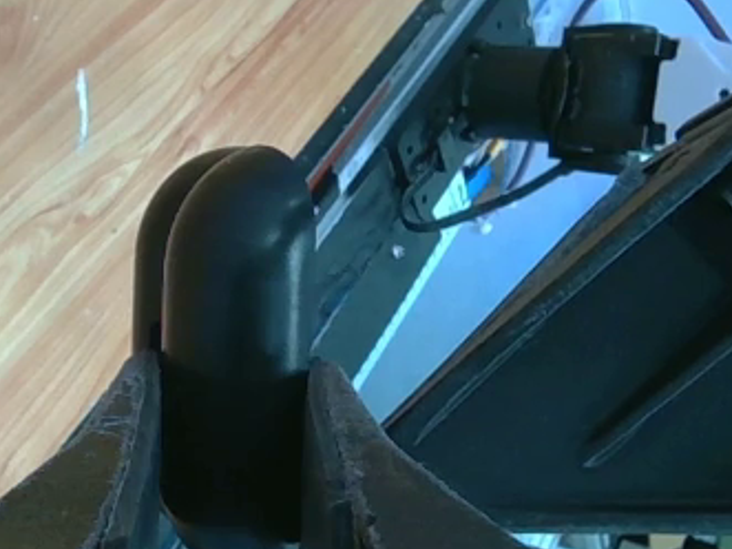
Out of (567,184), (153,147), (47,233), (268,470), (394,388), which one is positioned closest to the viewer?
(268,470)

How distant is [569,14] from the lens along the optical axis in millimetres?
811

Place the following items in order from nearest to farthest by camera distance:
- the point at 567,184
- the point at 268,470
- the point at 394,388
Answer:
the point at 268,470 → the point at 394,388 → the point at 567,184

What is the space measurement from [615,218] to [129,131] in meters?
0.300

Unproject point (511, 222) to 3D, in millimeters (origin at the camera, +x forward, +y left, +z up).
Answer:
(772, -112, 41)

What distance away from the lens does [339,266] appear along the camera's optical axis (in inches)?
22.44

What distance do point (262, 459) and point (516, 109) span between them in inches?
20.57

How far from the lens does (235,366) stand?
13.1cm

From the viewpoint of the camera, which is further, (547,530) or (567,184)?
(567,184)

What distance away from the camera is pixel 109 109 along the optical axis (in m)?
0.399

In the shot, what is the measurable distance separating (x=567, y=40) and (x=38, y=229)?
1.160ft

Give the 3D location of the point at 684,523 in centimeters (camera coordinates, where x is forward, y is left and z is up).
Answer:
(14.9, -4.7, -3.7)

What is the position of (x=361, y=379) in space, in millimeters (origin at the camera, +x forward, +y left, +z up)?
(615, 5, -67)

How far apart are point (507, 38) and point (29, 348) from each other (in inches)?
17.27

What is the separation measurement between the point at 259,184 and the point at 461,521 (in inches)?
2.29

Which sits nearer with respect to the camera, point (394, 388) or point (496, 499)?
point (496, 499)

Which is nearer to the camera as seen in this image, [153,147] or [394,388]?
[153,147]

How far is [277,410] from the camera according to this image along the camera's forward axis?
0.133 metres

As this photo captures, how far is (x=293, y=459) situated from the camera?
0.444 feet

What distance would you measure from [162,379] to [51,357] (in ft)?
0.923

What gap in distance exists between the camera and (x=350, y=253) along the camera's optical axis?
57.8 cm

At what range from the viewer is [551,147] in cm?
61.1

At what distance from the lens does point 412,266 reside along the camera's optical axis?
64.4 cm
